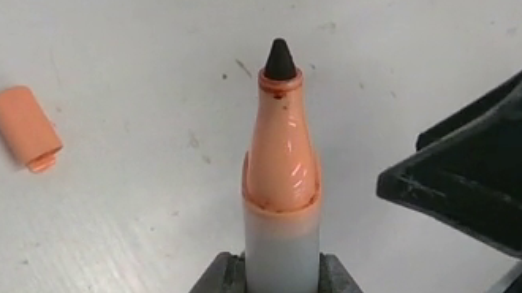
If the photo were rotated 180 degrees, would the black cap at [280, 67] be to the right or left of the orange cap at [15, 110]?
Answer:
left
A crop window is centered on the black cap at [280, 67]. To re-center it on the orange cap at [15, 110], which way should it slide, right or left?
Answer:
left
